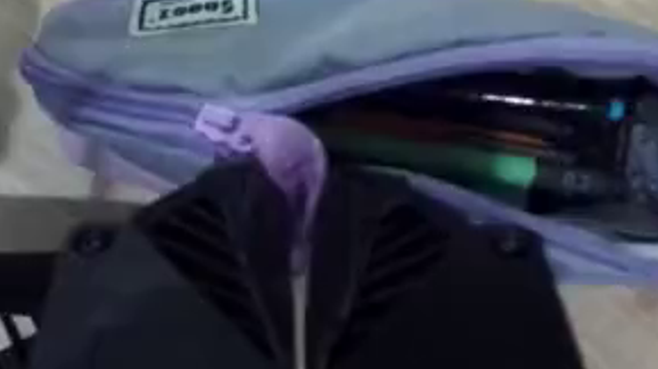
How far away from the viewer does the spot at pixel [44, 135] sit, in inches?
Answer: About 12.3 in from the camera.
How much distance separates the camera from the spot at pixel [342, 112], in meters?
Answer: The depth is 0.248 m.
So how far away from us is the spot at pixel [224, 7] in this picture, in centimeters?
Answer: That's 24.9 cm.
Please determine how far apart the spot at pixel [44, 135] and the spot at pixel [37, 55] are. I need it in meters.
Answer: Approximately 0.079 m.
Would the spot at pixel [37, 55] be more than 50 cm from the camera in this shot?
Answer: no
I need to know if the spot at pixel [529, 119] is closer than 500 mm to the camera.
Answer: yes
